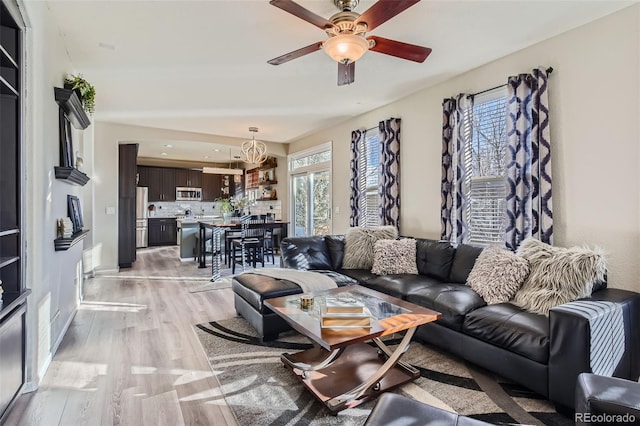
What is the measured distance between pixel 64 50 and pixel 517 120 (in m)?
4.42

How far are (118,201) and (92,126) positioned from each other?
1.40 m

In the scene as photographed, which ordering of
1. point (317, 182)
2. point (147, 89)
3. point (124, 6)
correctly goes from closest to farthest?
point (124, 6) → point (147, 89) → point (317, 182)

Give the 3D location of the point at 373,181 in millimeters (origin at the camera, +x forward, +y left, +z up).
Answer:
(5438, -877, 516)

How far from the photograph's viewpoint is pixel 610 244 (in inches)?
106

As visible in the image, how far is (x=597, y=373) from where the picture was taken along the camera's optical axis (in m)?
1.91

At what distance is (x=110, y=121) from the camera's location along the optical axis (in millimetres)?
5988

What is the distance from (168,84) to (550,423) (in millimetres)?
4854

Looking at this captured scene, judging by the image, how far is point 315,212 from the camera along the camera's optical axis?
7.24m

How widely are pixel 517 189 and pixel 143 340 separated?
379 cm

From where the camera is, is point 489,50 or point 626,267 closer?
point 626,267

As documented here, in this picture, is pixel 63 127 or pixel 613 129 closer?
pixel 613 129

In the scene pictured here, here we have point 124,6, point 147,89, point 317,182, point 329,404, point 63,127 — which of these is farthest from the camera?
point 317,182

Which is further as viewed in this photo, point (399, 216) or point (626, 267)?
point (399, 216)

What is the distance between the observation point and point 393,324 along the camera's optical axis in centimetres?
208

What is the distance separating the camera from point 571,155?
293cm

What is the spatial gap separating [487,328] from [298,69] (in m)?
3.14

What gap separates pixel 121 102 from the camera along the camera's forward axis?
16.0ft

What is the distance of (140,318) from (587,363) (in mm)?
3915

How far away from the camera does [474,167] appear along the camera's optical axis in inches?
150

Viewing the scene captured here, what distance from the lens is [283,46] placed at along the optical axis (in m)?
3.19

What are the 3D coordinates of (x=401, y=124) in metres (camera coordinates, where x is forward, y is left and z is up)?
(4.79, -1.18, 1.28)

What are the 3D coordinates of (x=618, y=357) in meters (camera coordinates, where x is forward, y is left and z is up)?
(2.09, -1.88, -0.91)
